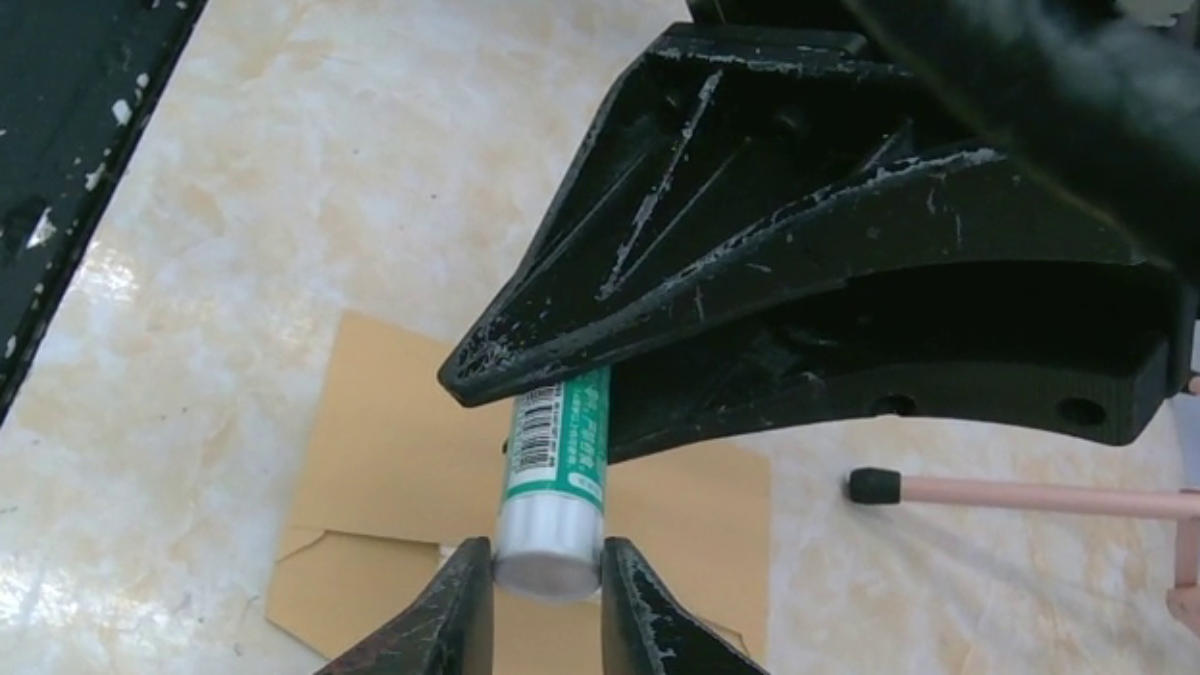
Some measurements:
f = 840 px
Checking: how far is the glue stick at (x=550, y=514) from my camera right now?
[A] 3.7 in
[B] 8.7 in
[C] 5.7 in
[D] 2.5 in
C
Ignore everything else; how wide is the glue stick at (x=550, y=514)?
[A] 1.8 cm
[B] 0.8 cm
A
